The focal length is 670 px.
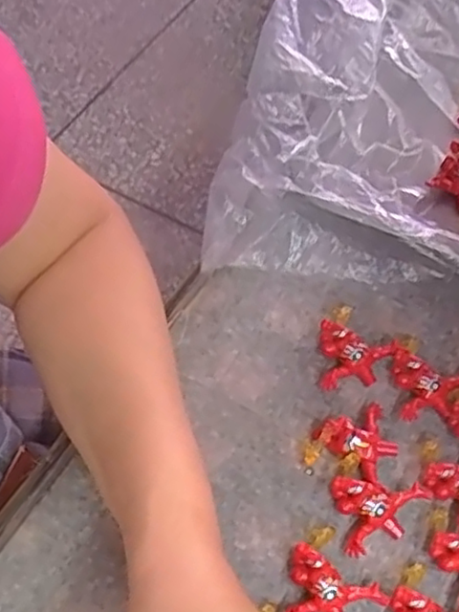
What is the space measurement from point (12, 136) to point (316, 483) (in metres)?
0.212

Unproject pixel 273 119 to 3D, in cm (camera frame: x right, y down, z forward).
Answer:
(2.8, -11.0, 42.5)

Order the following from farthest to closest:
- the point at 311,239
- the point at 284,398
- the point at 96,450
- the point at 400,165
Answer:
the point at 400,165, the point at 311,239, the point at 284,398, the point at 96,450

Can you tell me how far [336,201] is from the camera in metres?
0.398

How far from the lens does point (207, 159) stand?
4.933 ft

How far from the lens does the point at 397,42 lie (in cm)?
48.6

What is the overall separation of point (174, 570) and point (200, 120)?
1429 mm

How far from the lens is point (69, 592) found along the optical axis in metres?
0.305

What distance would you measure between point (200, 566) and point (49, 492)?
0.123 metres

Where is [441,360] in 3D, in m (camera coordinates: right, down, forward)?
(0.121, 0.031, 0.375)

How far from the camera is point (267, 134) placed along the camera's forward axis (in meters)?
0.422

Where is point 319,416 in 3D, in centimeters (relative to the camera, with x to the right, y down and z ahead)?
(4.9, 6.0, 35.6)

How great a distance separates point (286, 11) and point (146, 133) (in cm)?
112.9

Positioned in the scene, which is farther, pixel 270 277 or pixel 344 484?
pixel 270 277

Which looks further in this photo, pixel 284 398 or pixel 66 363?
pixel 284 398

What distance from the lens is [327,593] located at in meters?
0.293

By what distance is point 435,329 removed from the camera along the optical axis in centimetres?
38.6

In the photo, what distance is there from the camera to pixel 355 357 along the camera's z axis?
0.363m

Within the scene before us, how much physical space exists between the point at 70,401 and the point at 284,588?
0.447 feet

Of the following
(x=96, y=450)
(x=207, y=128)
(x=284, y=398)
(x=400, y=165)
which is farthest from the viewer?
(x=207, y=128)

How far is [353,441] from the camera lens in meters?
0.333

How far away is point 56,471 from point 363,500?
0.518ft
